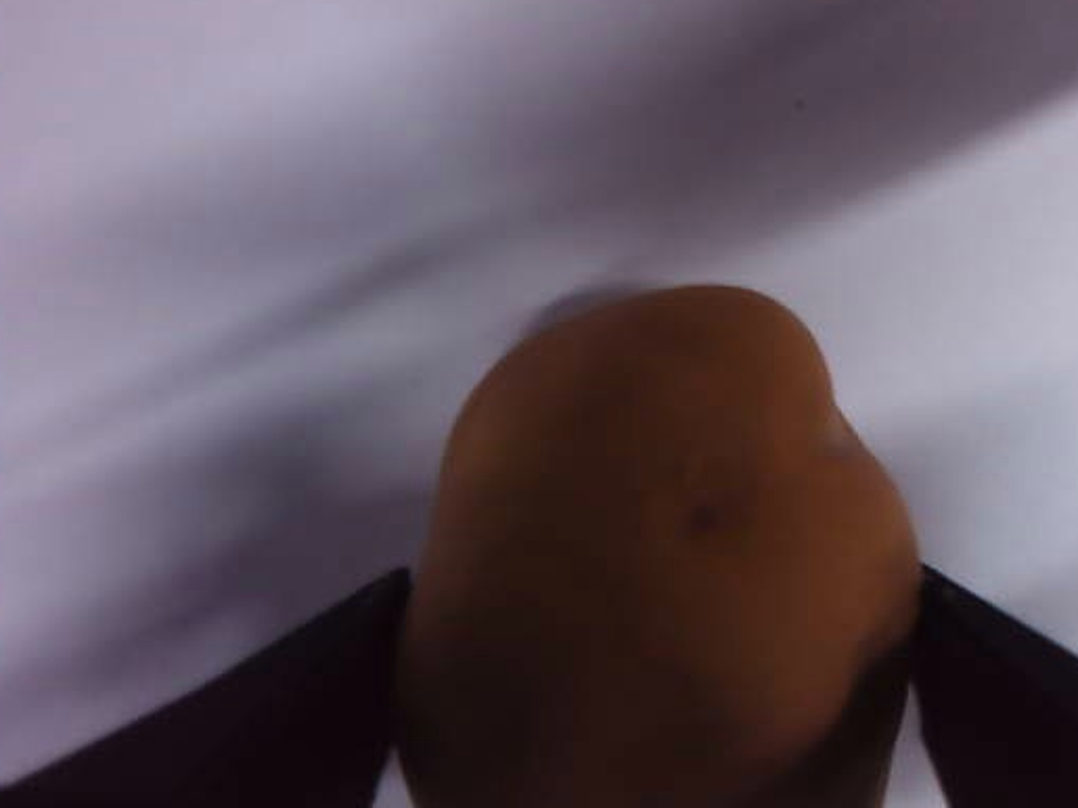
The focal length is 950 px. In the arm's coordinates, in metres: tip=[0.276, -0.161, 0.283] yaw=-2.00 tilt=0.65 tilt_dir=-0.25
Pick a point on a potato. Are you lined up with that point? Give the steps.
Potato: at (675, 593)
Where the gripper would land if lowered vertically: (655, 599)
Offset right in the image ≈ 0.008 m
Offset up in the image ≈ -0.002 m
Image right, in the arm's axes = (cos(yaw), sin(yaw)) = (cos(-2.00), sin(-2.00)) = (-0.416, -0.909)
Image up, in the arm's axes = (-sin(yaw), cos(yaw)) = (0.909, -0.416)
Move = offset right · image right + offset up · image up = 0.008 · (-0.416, -0.909) + (-0.002) · (0.909, -0.416) = (-0.005, -0.006) m
Goal = tip + move = (0.276, -0.161) + (-0.005, -0.006) = (0.271, -0.167) m
Length of the move = √((-0.005)² + (-0.006)²) = 0.008 m
Lined up (within 0.02 m)? 0.008 < 0.02, so yes
